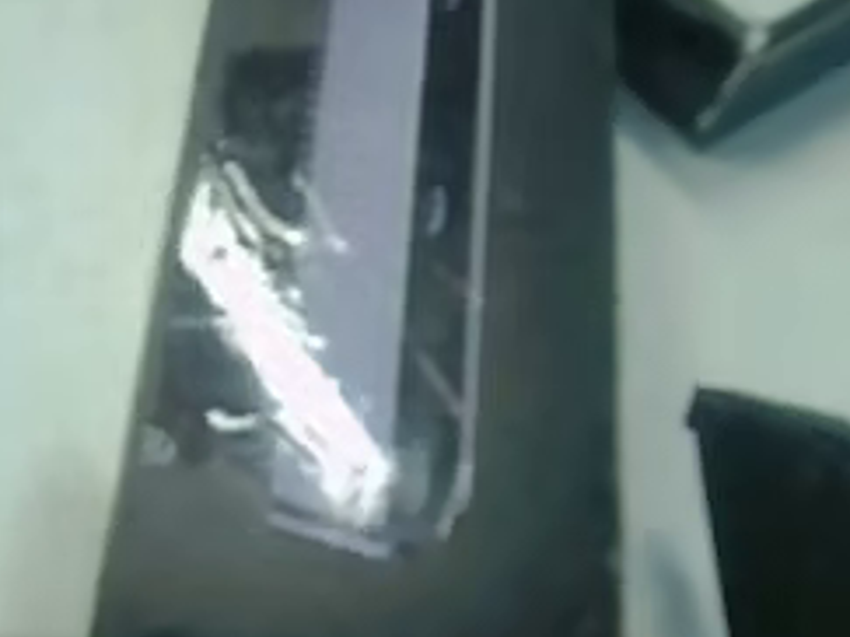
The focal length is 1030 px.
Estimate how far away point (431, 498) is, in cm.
10.7
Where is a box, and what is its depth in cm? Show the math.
Pixel: (369, 463)
Endpoints: (164, 273), (615, 289)
Size in the image = √((615 − 164)² + (289 − 273)²) = 451 px
Actual size ≈ 5.2 cm
Distance from the camera = focal length × actual size / size in the image = 1030 × 5.2 / 451 = 11.9 cm
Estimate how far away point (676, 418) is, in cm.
13.8
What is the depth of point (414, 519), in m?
0.106
